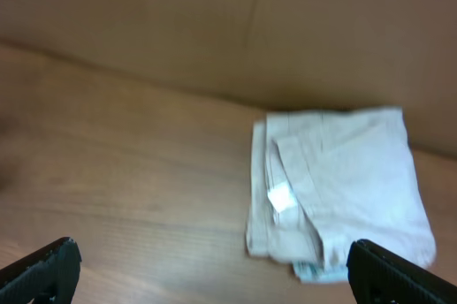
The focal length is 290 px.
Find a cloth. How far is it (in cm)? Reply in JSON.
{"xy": [336, 195], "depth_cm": 44.9}
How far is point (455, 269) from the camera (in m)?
0.493
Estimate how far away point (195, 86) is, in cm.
59.1
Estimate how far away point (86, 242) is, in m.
0.479
